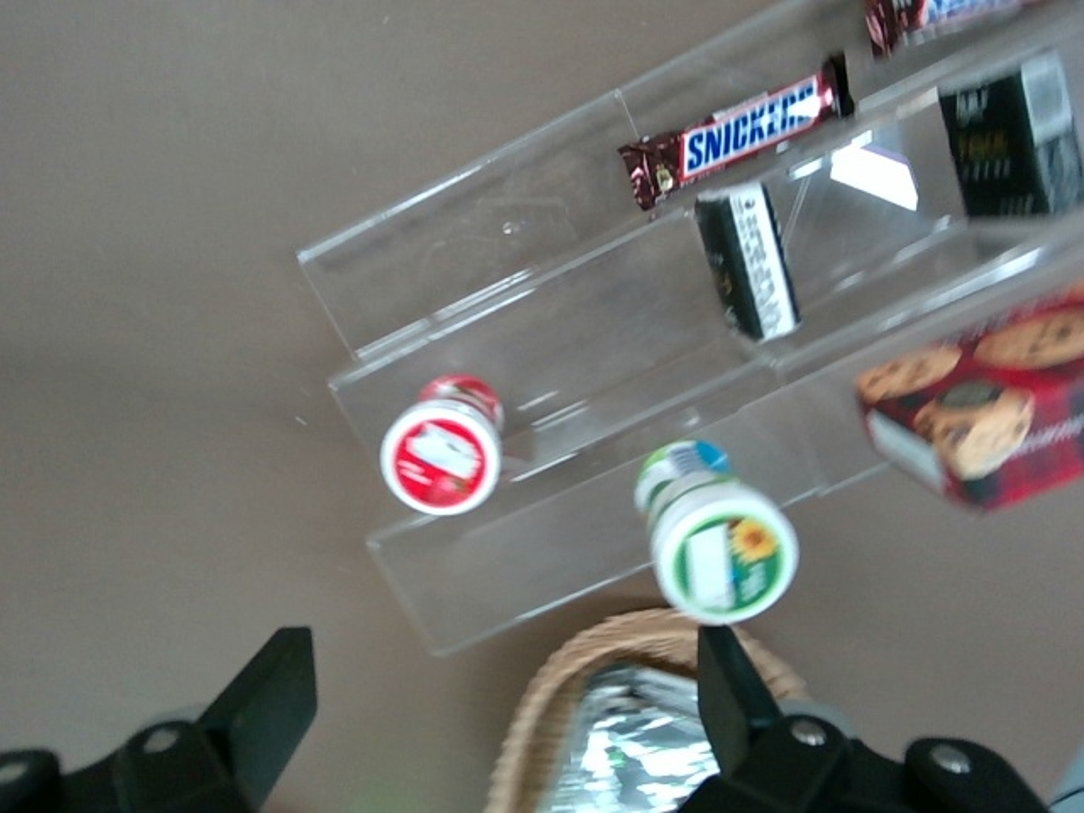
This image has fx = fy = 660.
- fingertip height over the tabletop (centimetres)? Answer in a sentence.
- I'd estimate 32.8 cm.
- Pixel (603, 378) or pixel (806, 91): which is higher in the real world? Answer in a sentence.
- Pixel (806, 91) is higher.
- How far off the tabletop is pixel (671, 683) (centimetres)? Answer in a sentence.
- It's 6.5 cm up.
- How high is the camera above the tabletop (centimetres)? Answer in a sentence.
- The camera is at 46.4 cm.
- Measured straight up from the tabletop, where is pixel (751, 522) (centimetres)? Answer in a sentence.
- It's 23.0 cm up.
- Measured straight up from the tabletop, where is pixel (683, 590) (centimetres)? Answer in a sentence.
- It's 23.1 cm up.
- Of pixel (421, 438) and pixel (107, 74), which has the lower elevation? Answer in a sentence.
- It's pixel (107, 74).
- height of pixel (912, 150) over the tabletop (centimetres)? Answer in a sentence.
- Its height is 1.7 cm.
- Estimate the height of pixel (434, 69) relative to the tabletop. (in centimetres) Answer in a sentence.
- Its height is 0.0 cm.
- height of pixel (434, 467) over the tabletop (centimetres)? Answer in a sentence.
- It's 17.1 cm up.
